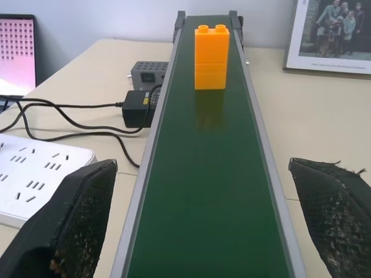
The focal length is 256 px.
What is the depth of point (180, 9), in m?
0.550
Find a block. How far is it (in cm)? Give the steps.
Position in the image: (212, 56)
Edge pixels: (212, 28), (212, 62)
Apparent size = 62 - 28 = 34 px
Actual size ≈ 3.1 cm
Distance = focal length · actual size / apparent size = 256 · 3.1 / 34 = 23.3 cm
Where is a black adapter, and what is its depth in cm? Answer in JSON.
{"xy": [141, 107], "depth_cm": 32.7}
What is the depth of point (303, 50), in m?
0.444
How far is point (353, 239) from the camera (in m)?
0.065
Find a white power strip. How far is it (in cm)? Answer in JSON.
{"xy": [21, 178], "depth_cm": 24.4}
